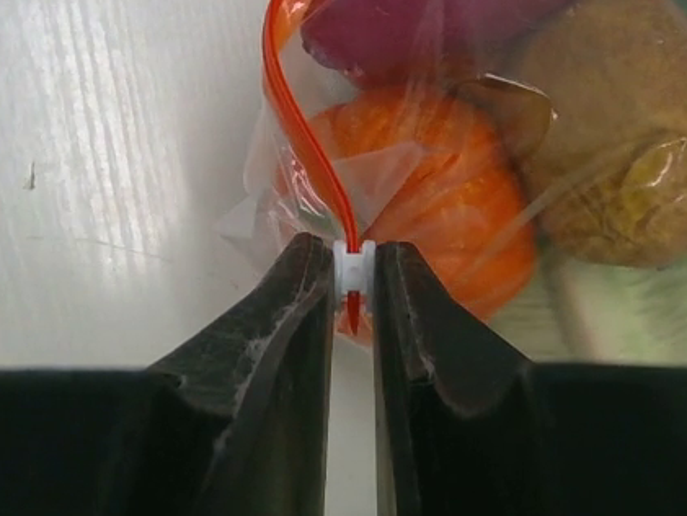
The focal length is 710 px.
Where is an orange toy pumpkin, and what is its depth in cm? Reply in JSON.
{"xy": [407, 136], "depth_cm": 15.2}
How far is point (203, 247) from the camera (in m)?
0.24
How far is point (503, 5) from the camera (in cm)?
15.5
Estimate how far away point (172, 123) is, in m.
0.24
